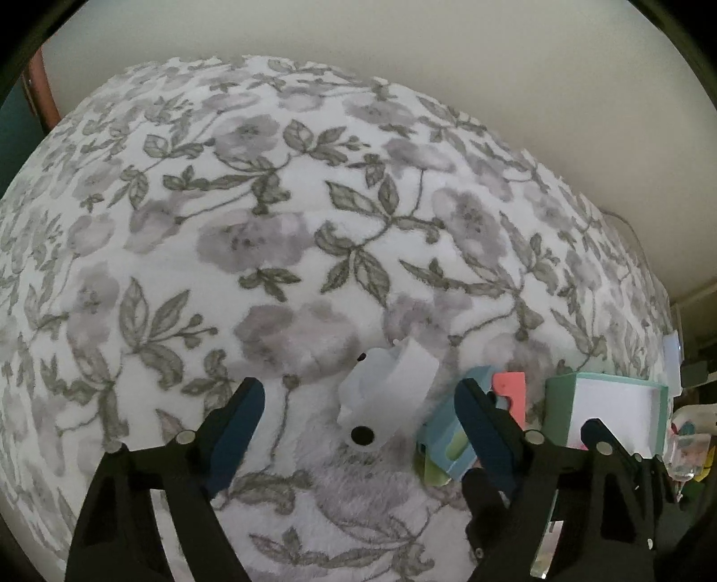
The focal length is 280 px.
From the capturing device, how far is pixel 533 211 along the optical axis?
226 millimetres

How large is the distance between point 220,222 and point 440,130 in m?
0.237

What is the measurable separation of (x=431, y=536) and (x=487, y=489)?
82mm

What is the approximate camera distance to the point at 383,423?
0.103m

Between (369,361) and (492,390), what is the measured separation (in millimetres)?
76

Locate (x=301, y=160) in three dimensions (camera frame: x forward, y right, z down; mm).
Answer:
(192, -44, -116)

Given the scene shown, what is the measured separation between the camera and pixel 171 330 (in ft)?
0.447

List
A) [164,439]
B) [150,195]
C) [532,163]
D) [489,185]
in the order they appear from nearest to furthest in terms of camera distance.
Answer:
[164,439]
[150,195]
[489,185]
[532,163]

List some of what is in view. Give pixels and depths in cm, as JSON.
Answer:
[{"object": "fuzzy floral blanket", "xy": [269, 233], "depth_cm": 16.6}]

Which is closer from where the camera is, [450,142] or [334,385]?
[334,385]

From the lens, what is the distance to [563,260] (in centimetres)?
21.4

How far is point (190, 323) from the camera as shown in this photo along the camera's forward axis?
140 millimetres

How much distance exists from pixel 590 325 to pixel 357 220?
9.47 inches

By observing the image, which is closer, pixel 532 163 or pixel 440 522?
pixel 440 522

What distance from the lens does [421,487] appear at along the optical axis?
13.5cm

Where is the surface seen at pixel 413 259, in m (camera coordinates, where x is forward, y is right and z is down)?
(0.177, 0.037, -0.032)

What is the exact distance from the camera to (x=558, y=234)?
0.225 metres

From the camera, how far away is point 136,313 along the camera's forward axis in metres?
0.133
